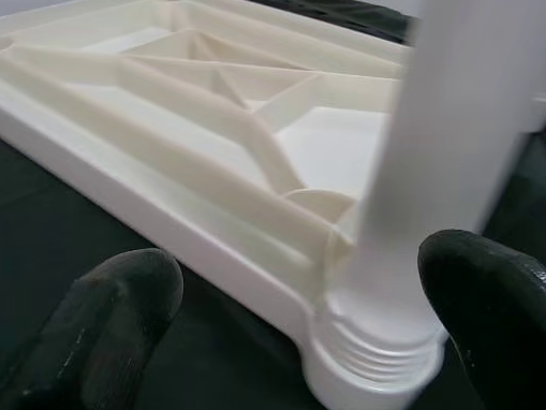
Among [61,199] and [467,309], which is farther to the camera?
[61,199]

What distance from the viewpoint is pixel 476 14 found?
0.336 ft

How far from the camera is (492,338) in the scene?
0.252 feet

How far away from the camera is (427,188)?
128 mm

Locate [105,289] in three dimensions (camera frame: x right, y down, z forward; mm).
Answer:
(-28, 14, 73)

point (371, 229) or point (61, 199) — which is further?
point (61, 199)

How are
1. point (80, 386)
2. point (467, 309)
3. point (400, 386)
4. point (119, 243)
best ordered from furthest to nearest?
1. point (119, 243)
2. point (400, 386)
3. point (467, 309)
4. point (80, 386)

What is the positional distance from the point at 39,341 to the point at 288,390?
0.430 ft

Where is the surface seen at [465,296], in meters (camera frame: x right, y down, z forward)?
(0.037, 0.018, 0.085)

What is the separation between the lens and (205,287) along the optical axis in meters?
0.205

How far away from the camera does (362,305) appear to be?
0.158 metres

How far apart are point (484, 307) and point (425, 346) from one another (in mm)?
85

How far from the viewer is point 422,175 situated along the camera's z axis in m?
0.126

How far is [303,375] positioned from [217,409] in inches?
1.45

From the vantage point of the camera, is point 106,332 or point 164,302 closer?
point 106,332

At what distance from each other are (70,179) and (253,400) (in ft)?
0.555

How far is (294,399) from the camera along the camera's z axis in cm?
17.3

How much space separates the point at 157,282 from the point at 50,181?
208mm

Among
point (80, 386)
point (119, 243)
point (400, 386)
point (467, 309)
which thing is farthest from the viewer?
point (119, 243)

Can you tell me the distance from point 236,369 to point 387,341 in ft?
0.208

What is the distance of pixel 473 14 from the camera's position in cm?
10.2

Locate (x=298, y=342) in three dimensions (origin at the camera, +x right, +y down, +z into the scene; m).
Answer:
(0.011, 0.057, 0.183)

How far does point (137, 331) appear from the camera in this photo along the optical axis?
0.262 feet
